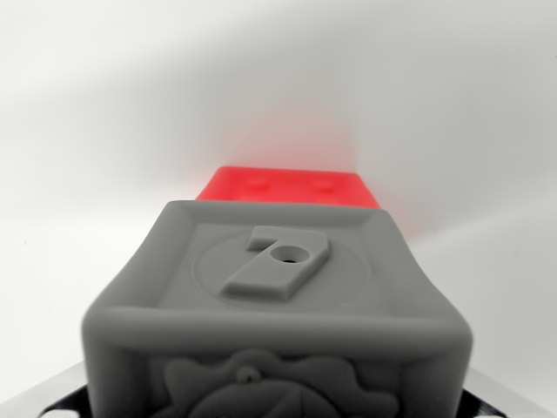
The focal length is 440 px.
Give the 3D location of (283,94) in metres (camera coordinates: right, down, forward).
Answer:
(-0.001, -0.042, 0.161)

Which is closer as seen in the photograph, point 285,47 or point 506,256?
point 285,47

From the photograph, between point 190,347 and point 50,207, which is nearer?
point 190,347

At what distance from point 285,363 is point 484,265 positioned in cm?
13.8

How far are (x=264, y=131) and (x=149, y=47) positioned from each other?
0.163 feet

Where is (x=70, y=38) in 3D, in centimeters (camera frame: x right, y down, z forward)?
(-7.6, -6.0, 15.7)

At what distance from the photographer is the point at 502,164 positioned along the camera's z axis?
0.168 meters

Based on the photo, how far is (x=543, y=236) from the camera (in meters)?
0.176

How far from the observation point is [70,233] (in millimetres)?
179

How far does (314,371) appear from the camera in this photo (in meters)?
0.069

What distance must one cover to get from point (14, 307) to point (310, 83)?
15.5 cm

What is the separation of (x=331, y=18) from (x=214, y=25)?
4.1 cm

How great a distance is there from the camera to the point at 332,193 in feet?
0.486

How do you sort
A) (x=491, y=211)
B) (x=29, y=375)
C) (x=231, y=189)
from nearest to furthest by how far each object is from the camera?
(x=231, y=189) < (x=491, y=211) < (x=29, y=375)

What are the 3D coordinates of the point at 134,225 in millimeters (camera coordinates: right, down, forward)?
(-61, 6, 177)

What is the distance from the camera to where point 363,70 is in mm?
158

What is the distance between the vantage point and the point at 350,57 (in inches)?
6.19

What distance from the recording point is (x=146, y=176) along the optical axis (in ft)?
0.562

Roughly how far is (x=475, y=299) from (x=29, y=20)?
20.0 centimetres

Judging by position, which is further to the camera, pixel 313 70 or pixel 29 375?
pixel 29 375

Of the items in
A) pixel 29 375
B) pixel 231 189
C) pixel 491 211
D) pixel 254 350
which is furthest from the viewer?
pixel 29 375

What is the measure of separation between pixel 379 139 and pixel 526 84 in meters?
0.055

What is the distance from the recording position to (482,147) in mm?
166
